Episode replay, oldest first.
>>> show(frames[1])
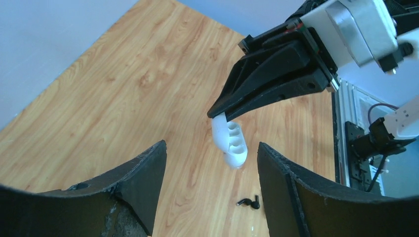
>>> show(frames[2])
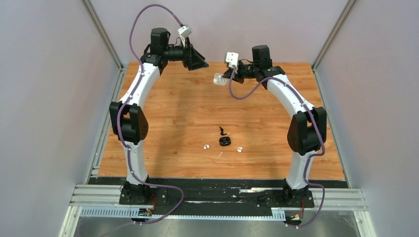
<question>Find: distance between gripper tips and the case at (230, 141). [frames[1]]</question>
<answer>roughly 8.4 cm</answer>
